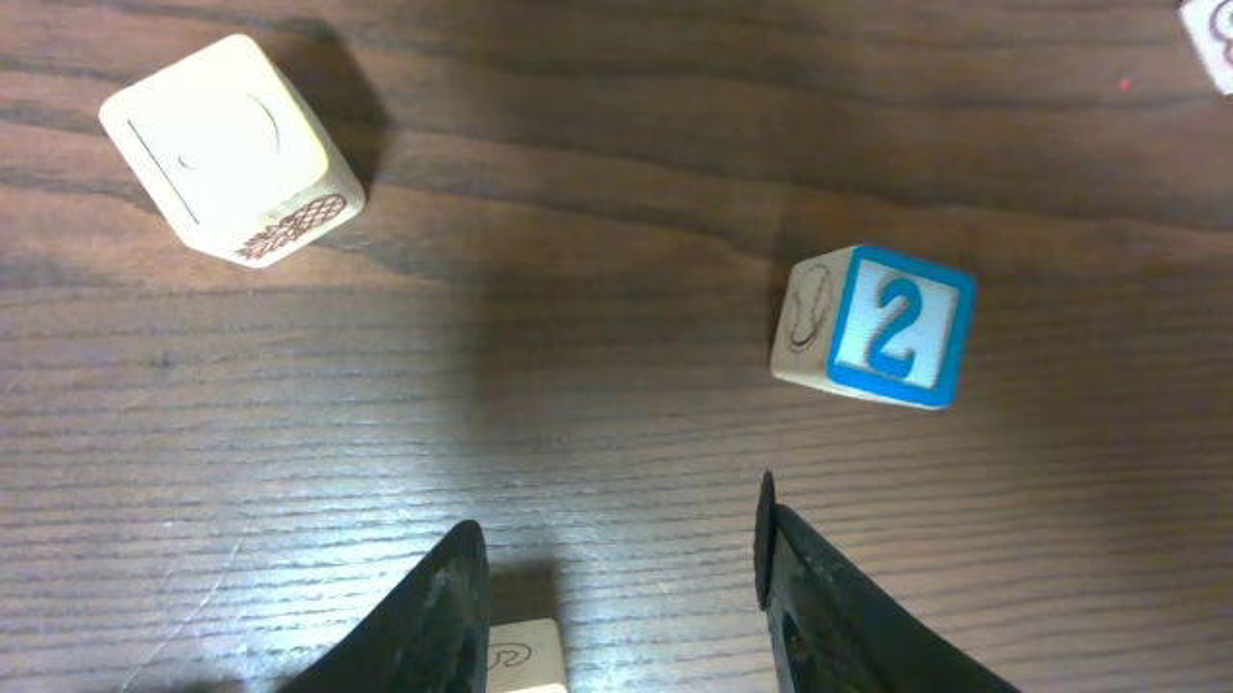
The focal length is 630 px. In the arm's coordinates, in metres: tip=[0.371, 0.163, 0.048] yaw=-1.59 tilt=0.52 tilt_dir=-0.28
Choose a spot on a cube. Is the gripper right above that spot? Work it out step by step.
Cube: at (524, 643)
Going straight down, the gripper lands at: (577, 506)
Offset right in the image ≈ -0.012 m
Offset up in the image ≈ -0.029 m
Image right, in the arm's axes = (cos(yaw), sin(yaw)) = (cos(-1.59), sin(-1.59)) = (-0.019, -1.000)
Image up, in the arm's axes = (-sin(yaw), cos(yaw)) = (1.000, -0.019)
Move = offset right × image right + offset up × image up = -0.012 × (-0.019, -1.000) + (-0.029) × (1.000, -0.019) = (-0.029, 0.013) m
Target = tip + move = (0.371, 0.163) + (-0.029, 0.013) = (0.342, 0.176) m
Distance to move = √((-0.029)² + 0.013²) = 0.032 m
Lined up (within 0.02 m)? 0.032 ≥ 0.02, so no
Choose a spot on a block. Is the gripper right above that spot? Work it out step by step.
Block: at (216, 131)
Going straight down, the gripper lands at: (577, 506)
Offset right in the image ≈ -0.068 m
Offset up in the image ≈ 0.074 m
Image right, in the arm's axes = (cos(yaw), sin(yaw)) = (cos(-1.59), sin(-1.59)) = (-0.019, -1.000)
Image up, in the arm's axes = (-sin(yaw), cos(yaw)) = (1.000, -0.019)
Move = offset right × image right + offset up × image up = -0.068 × (-0.019, -1.000) + 0.074 × (1.000, -0.019) = (0.075, 0.067) m
Target = tip + move = (0.371, 0.163) + (0.075, 0.067) = (0.446, 0.230) m
Distance to move = √(0.075² + 0.067²) = 0.101 m
Lined up (within 0.02 m)? 0.101 ≥ 0.02, so no
